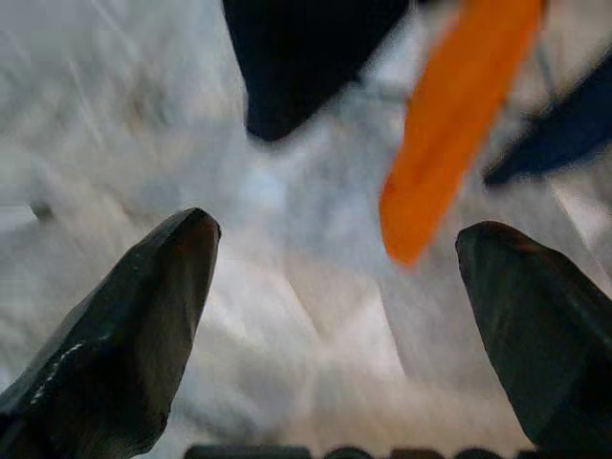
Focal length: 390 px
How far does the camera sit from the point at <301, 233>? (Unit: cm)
Roughly 84.2 centimeters.
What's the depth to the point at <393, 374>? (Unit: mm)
About 742 millimeters.
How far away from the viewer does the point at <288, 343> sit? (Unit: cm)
76.0 centimeters.
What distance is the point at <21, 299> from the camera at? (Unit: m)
Roughly 0.799 meters from the viewpoint.
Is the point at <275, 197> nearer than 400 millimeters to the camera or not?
No
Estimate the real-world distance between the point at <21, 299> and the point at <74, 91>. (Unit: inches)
~20.4 inches
